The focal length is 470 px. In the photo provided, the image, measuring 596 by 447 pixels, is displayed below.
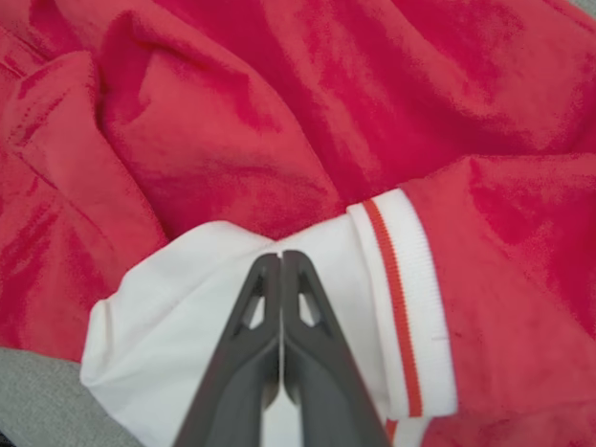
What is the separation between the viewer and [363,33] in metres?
0.15

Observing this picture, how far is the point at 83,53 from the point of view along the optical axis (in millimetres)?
152

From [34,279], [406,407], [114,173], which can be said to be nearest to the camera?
[406,407]

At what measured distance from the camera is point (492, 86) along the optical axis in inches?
6.01

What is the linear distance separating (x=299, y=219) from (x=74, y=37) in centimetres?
10.8

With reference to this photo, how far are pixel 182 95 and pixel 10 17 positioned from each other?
85 mm

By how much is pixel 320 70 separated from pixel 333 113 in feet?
0.05

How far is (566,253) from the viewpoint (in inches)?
6.25

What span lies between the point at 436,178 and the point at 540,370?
58 millimetres

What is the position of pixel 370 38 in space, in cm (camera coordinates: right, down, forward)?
(2.3, -5.9, 15.2)

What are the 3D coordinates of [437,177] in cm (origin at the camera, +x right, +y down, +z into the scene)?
(4.1, -1.3, 14.2)

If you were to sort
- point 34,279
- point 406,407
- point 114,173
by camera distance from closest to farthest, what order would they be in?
point 406,407
point 114,173
point 34,279

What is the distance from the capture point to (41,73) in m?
0.15

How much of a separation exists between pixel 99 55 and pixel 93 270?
7.4 cm

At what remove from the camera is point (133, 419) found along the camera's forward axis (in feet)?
0.44

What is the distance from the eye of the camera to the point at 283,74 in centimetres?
15.3

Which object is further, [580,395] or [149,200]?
[149,200]

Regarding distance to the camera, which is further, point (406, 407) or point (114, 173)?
point (114, 173)

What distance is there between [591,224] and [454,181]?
0.180ft

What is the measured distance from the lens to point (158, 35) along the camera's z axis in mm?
147

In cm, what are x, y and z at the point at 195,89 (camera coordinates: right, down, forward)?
(-3.2, -4.2, 14.5)

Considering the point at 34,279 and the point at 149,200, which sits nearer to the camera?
the point at 149,200

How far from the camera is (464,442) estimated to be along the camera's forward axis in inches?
5.39
